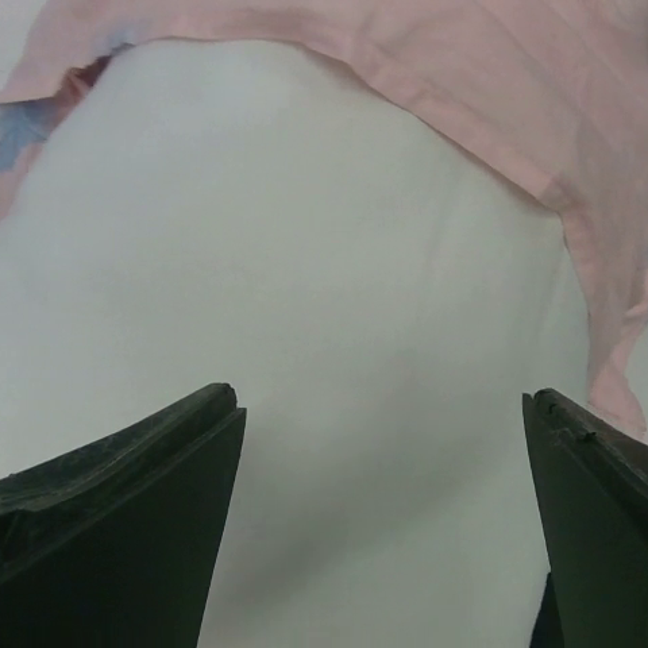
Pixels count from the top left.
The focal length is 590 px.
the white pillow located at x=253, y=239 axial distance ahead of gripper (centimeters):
7
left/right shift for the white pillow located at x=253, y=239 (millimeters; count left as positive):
48
